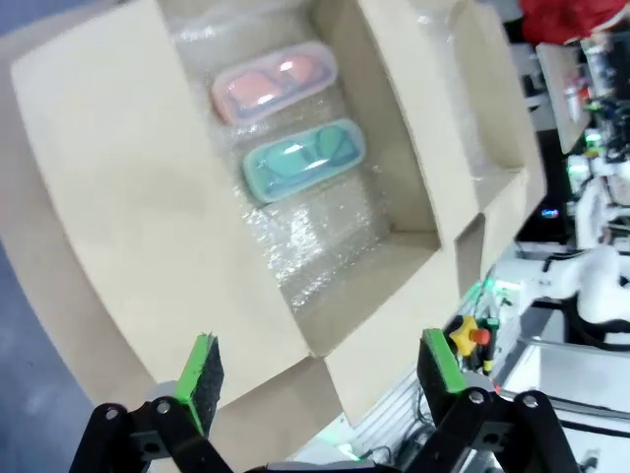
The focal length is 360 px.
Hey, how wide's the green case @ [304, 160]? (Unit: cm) 6.1
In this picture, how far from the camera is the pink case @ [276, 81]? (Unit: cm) 38.3
